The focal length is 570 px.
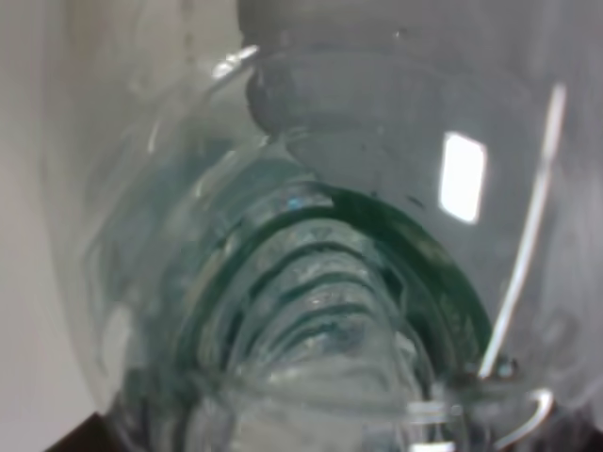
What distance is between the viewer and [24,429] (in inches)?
7.86

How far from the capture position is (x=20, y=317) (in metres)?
0.198

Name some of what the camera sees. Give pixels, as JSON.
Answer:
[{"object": "bottle", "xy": [320, 282]}]

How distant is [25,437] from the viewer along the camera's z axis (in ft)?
0.656
